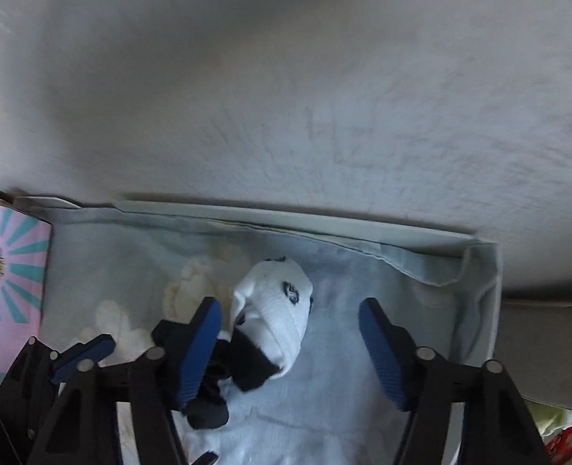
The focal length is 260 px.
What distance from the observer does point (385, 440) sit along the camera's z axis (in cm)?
11.8

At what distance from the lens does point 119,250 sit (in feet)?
0.673

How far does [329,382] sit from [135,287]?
7.05 inches

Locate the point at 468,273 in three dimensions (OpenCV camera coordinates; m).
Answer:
(0.112, 0.025, 0.126)

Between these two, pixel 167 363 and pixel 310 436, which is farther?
pixel 310 436

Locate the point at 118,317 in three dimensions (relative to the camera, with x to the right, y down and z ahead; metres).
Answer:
(-0.153, 0.077, 0.188)

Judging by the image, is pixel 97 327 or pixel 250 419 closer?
pixel 250 419

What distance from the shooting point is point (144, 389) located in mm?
53

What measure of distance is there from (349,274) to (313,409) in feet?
0.302

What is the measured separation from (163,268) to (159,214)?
4.7 cm

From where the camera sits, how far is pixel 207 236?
188 millimetres

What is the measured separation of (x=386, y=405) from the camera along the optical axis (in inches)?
4.96

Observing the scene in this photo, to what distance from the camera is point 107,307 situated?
0.632ft

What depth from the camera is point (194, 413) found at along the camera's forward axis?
0.379 feet

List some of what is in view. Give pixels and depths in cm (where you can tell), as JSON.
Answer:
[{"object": "grey-white wall", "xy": [288, 99]}, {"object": "black sock", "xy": [209, 407], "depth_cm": 11.9}]

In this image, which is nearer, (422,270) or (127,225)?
(422,270)

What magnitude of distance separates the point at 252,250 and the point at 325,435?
5.45 inches

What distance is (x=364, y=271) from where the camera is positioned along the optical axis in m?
0.152
